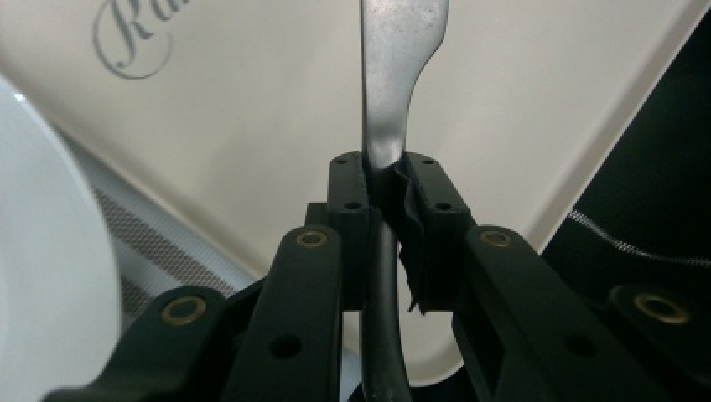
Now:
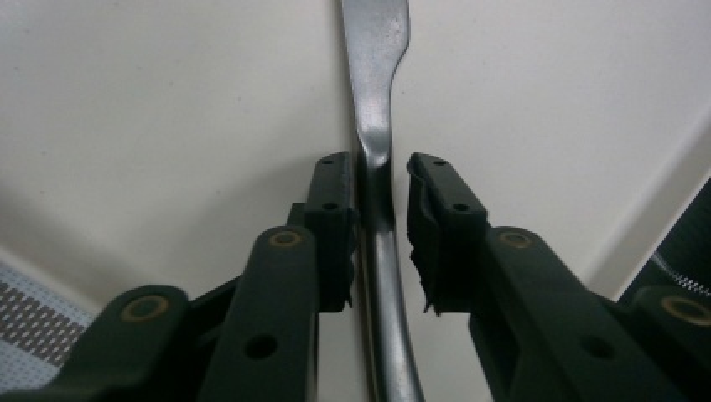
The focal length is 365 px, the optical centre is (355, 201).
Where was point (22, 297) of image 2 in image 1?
[161, 238]
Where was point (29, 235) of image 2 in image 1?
[170, 199]
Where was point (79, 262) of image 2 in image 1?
[193, 214]
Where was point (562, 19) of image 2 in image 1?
[476, 64]
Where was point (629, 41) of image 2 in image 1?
[530, 73]
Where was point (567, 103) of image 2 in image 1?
[488, 116]
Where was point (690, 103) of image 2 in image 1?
[589, 111]
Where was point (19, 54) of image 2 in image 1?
[168, 109]
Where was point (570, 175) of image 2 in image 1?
[498, 164]
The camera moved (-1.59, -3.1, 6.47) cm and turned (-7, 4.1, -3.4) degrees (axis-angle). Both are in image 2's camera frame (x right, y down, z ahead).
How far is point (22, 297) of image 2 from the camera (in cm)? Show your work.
In image 1: (161, 238)
Lens distortion: small
Without the rotation = (161, 238) rotated by (7, -4.1, 3.4) degrees = (126, 181)
Shift in y = 181 - 297 = -116 px
Pixels from centre = 181 - 201 = -20 px
Depth = (focal length * move down - pixels from centre * move ahead) / shift = (365 * (-3.1) - (-20) * 6.47) / (-116) = (-1131.5 - (-129.4)) / (-116) = -1002.1 / (-116) = 8.6 cm
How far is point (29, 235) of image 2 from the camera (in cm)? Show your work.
In image 1: (170, 199)
Lens distortion: small
Without the rotation = (170, 199) rotated by (7, -4.1, 3.4) degrees = (136, 141)
Shift in x = 136 - 29 = 107 px
Pixels from centre = 136 - 355 = -219 px
Depth = (focal length * move right - pixels from centre * move ahead) / shift = (365 * (-1.59) - (-219) * 6.47) / 107 = (-580.35 - (-1416.93)) / 107 = 836.58 / 107 = 7.8 cm
